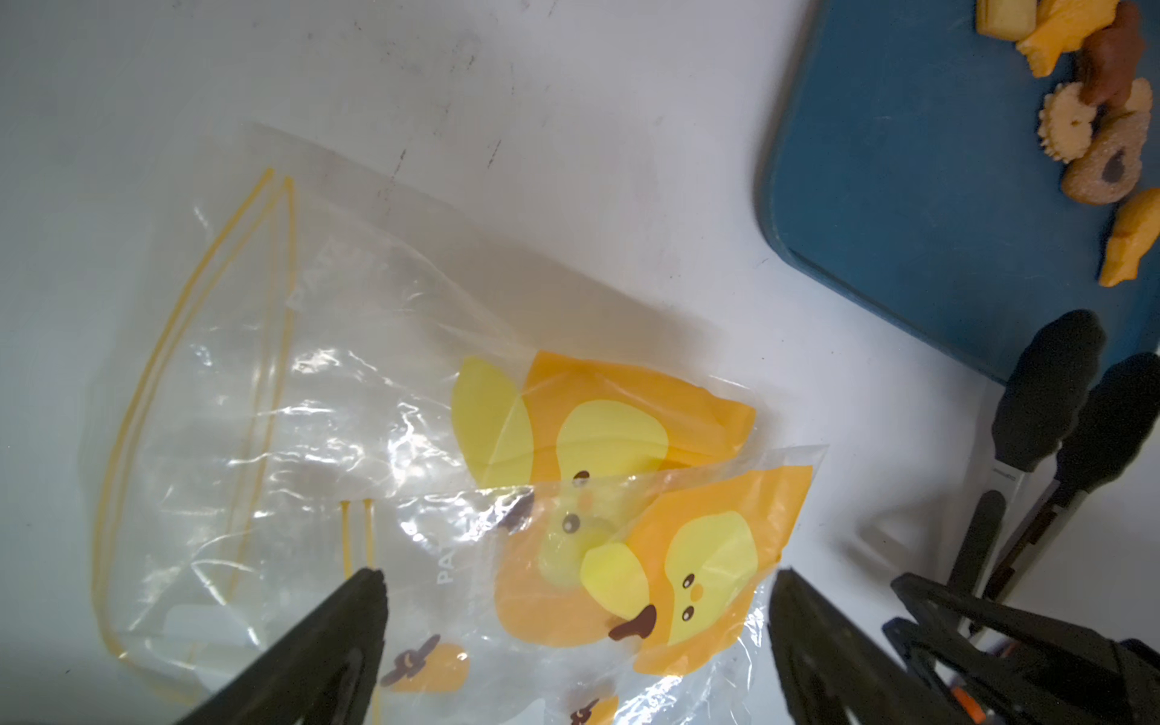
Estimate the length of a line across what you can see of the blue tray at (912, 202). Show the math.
Real span ≈ 16.0 cm
Edges: (902, 328), (1043, 79)
Apparent span = √((1043 − 902)² + (328 − 79)²) = 286 px
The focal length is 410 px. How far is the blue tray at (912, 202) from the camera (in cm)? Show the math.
Distance = focal length × real span ÷ apparent span = 410 × 16.0 ÷ 286 = 22.9 cm
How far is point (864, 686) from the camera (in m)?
0.064
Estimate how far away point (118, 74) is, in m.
0.123
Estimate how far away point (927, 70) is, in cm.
20.8
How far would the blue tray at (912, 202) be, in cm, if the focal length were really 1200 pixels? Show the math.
Distance = focal length × real span ÷ apparent span = 1200 × 16.0 ÷ 286 = 67.1 cm
